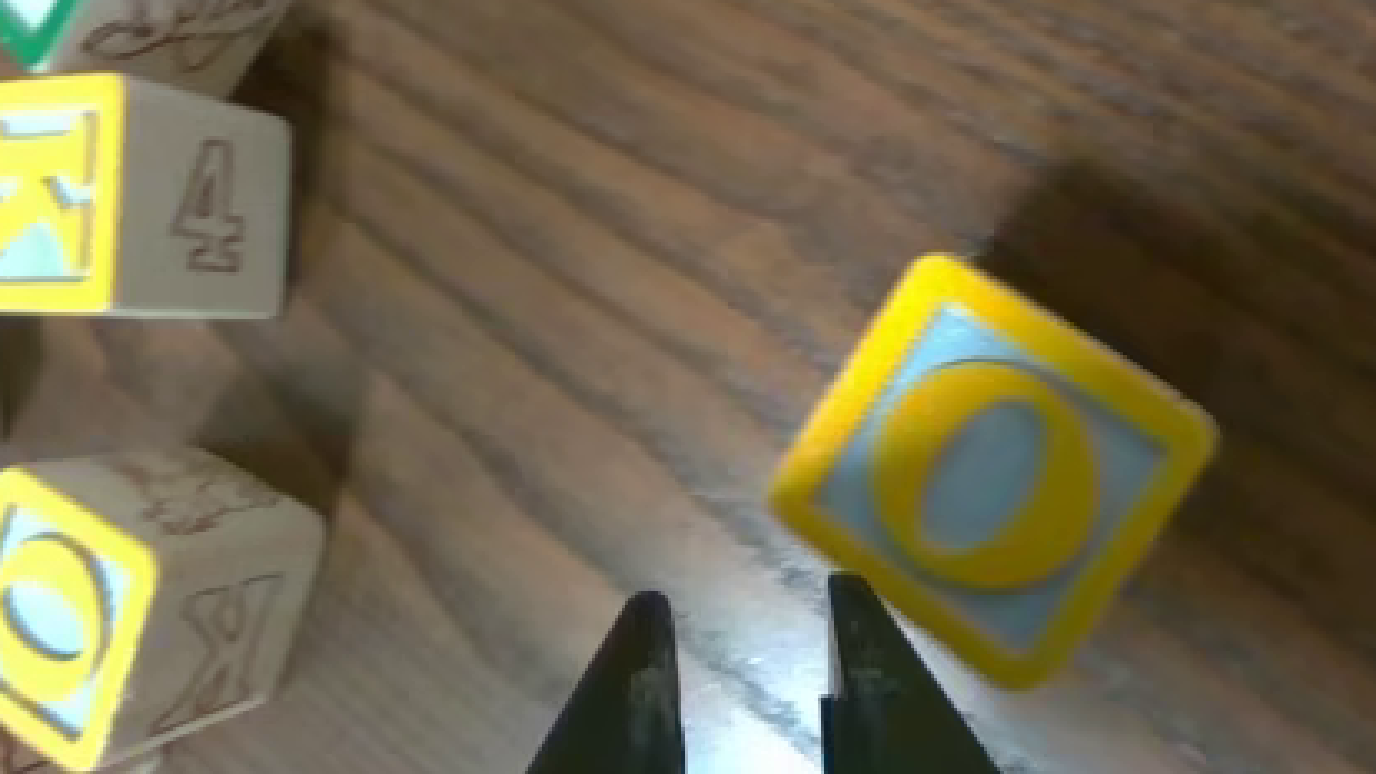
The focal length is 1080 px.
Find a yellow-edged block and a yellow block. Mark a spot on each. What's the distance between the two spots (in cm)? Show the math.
Yellow-edged block: pixel (141, 559), depth: about 12.8 cm
Yellow block: pixel (44, 124), depth: about 13.7 cm
Difference across the image: about 5.6 cm
Depth difference = 13.7 - 12.8 = 0.9 cm
Straight-line distance = sqrt(difference across the image^2 + depth difference^2) = sqrt(5.6^2 + 0.9^2) = 5.7 cm
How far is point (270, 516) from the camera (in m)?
0.148
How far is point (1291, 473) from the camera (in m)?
0.114
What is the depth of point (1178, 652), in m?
0.116
